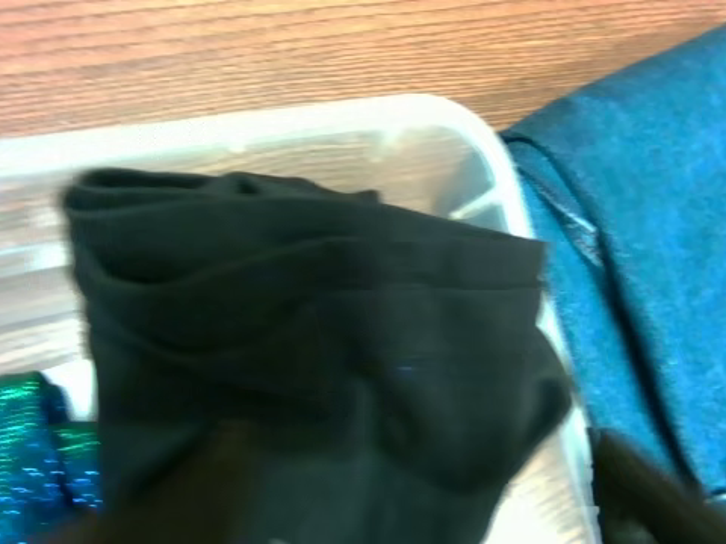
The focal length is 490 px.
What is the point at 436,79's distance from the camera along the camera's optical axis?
0.968 feet

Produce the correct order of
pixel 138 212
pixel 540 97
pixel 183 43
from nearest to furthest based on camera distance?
pixel 138 212, pixel 183 43, pixel 540 97

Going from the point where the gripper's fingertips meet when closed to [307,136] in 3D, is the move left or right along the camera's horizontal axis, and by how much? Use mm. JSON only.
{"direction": "left", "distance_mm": 23}

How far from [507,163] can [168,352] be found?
0.106m

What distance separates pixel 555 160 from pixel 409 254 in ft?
0.427

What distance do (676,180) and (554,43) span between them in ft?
0.418

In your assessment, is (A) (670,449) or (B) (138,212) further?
(A) (670,449)

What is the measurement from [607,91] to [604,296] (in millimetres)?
133

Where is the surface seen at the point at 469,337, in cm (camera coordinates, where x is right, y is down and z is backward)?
(3.1, 1.9, -13.8)

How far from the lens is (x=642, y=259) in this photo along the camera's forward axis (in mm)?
230

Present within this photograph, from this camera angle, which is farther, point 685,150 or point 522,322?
point 685,150

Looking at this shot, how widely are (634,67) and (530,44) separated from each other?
69 mm

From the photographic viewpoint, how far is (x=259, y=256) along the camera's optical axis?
0.458ft

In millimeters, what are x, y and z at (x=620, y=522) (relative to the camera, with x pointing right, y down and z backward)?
(43, 42, -78)

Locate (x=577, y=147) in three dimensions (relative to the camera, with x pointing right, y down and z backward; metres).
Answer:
(0.110, -0.064, -0.243)

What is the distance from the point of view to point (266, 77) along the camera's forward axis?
0.882ft

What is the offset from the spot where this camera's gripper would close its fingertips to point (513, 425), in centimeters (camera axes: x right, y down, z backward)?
(3.3, 0.9, -3.9)

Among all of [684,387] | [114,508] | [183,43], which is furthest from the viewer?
[183,43]

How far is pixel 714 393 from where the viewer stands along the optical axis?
0.225 m

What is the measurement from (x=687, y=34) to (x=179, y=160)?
16.41 inches

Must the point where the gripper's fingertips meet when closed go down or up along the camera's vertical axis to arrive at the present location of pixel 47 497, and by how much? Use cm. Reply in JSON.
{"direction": "down", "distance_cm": 4.0}

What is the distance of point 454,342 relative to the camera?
0.138m

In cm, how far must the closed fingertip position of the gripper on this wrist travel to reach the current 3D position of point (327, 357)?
4.7

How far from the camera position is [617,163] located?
25.8 cm

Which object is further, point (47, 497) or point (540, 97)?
point (540, 97)

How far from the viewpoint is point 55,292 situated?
0.741 feet

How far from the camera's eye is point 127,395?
5.45 inches
